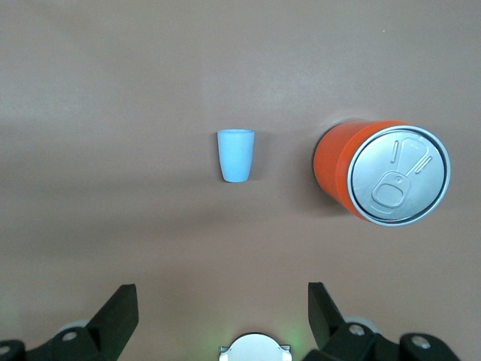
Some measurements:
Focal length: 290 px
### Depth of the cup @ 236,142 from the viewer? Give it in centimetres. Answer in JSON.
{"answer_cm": 58.6}

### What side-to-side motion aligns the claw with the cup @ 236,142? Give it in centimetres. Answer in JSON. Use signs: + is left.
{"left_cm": -0.3}

